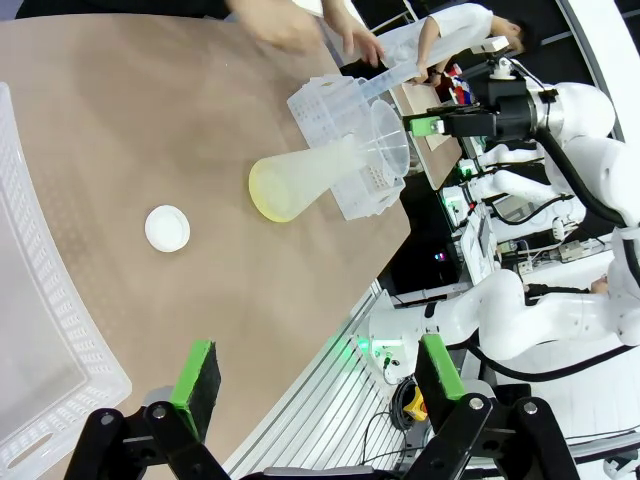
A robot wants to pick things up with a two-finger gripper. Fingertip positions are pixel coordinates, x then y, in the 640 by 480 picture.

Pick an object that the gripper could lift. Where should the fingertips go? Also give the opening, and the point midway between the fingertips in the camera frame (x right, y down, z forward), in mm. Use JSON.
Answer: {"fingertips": [[335, 131], [342, 182]], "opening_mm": 82, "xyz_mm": [28, -122, 476]}

